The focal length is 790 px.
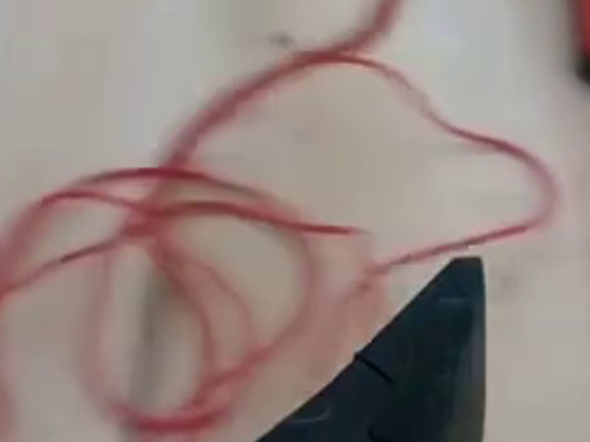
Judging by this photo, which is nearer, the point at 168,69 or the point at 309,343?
the point at 309,343

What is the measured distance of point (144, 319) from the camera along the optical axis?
0.231 meters

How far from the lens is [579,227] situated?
234 millimetres

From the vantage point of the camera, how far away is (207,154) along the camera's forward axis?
269mm

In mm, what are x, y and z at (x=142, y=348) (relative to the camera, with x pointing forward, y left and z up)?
(225, 38, -33)

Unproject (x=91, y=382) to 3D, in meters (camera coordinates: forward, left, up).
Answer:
(0.220, 0.050, -0.041)

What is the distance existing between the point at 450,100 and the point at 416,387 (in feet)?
0.717

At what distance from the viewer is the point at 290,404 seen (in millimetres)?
209

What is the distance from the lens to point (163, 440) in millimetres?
207

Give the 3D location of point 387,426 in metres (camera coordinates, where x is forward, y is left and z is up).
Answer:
(0.064, -0.008, -0.016)

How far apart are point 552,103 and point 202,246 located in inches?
5.13

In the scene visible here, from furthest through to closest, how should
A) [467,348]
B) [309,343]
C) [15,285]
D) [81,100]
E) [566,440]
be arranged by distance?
[81,100], [15,285], [309,343], [566,440], [467,348]

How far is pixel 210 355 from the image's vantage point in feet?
0.725

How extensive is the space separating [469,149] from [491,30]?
2.66 inches

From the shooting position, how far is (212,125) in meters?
0.278

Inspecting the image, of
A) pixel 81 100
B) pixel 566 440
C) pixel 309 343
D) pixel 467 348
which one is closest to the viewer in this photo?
pixel 467 348

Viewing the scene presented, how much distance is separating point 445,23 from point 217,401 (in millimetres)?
174

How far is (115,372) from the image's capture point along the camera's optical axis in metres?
0.221

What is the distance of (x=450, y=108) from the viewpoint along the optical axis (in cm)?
27.4

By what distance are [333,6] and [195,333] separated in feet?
0.504

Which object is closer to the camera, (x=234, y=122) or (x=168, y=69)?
(x=234, y=122)

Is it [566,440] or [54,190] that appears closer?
[566,440]
